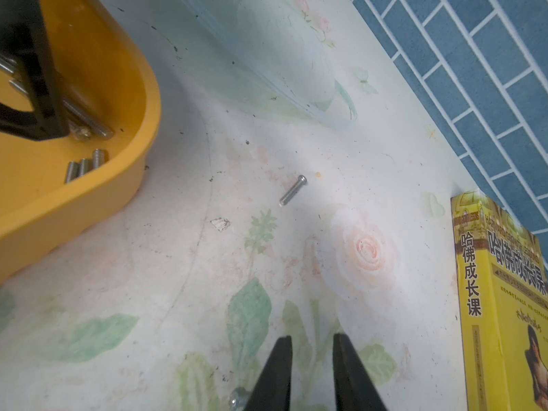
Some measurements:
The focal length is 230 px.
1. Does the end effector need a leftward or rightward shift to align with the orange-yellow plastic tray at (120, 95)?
Left.
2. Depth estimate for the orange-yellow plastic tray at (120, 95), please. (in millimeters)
141 millimetres.
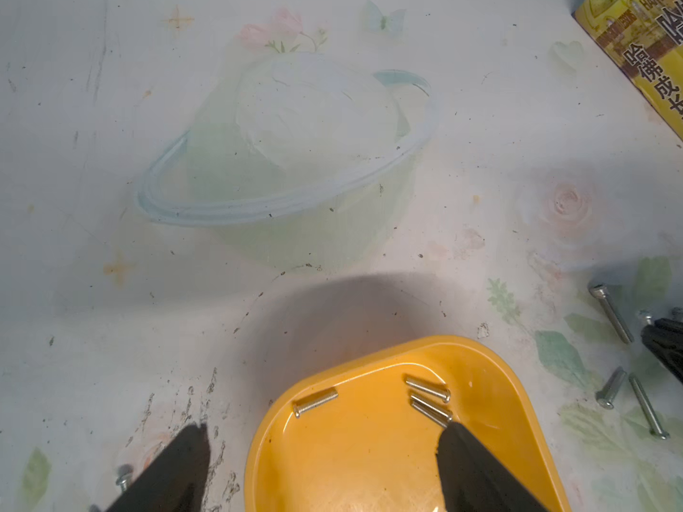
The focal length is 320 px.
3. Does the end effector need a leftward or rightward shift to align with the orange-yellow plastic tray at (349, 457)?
Right.
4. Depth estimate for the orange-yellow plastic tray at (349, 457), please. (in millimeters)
226 millimetres.
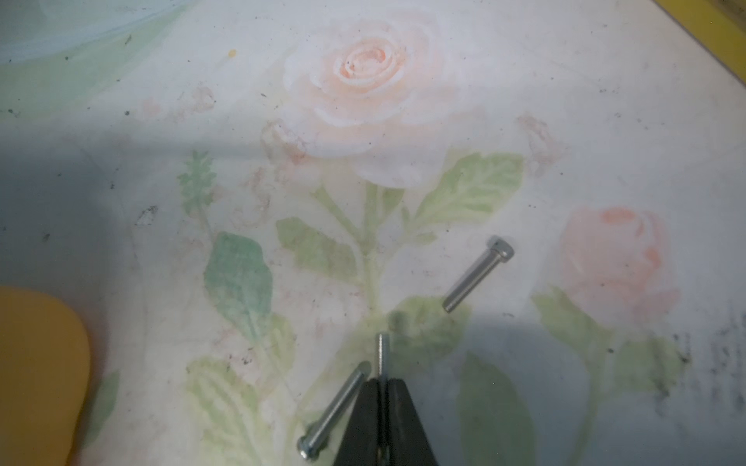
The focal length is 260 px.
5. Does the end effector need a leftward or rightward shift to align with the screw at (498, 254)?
Right.
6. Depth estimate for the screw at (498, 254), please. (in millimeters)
110 millimetres.
